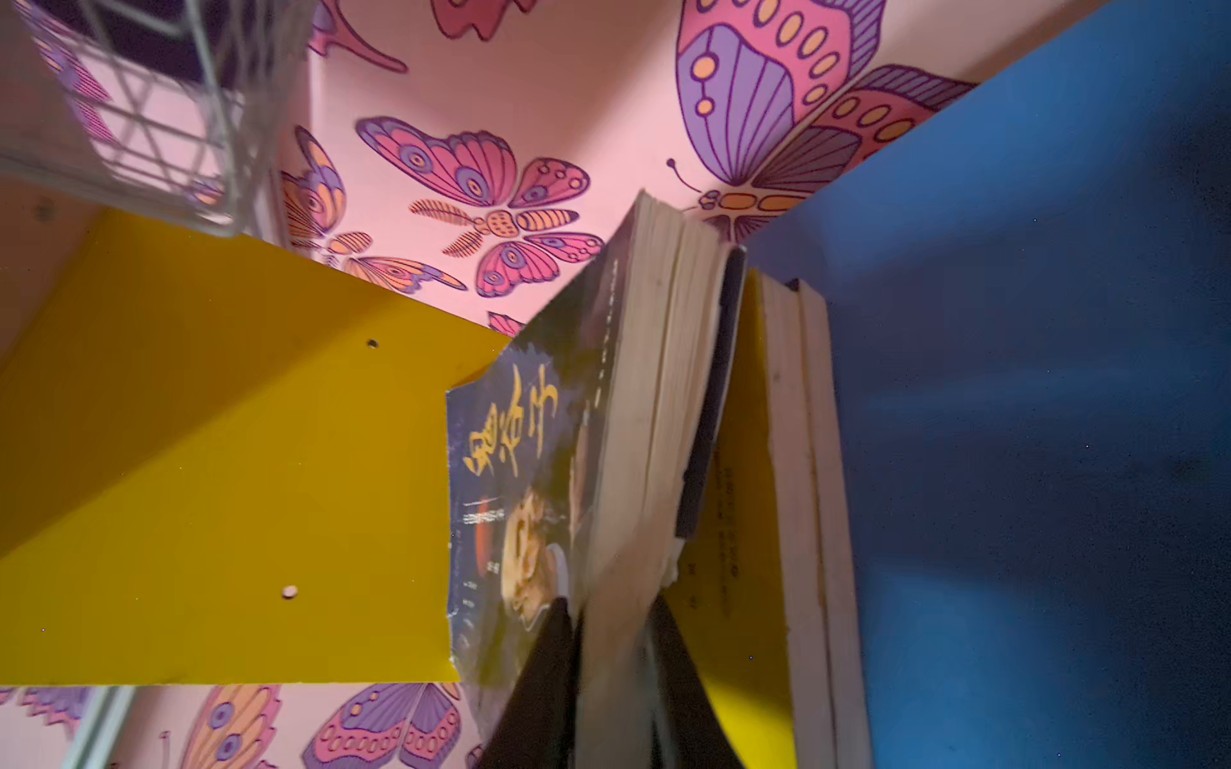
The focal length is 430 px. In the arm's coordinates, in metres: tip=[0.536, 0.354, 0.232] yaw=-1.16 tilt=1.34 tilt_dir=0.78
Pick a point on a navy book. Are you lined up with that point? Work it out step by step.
Navy book: at (519, 480)
Where the gripper would land if lowered straight down: (732, 638)
Gap right in the image ≈ -0.042 m
Gap up in the image ≈ 0.047 m
Image right, in the arm's axes = (cos(yaw), sin(yaw)) = (cos(-1.16), sin(-1.16)) = (0.399, -0.917)
Image up, in the arm's axes = (-sin(yaw), cos(yaw)) = (0.917, 0.399)
Move = gap right × image right + gap up × image up = -0.042 × (0.399, -0.917) + 0.047 × (0.917, 0.399) = (0.026, 0.057) m
Goal = tip + move = (0.536, 0.354) + (0.026, 0.057) = (0.562, 0.411) m
Distance to move = √(0.026² + 0.057²) = 0.063 m
Lined up (within 0.02 m)? 0.063 ≥ 0.02, so no
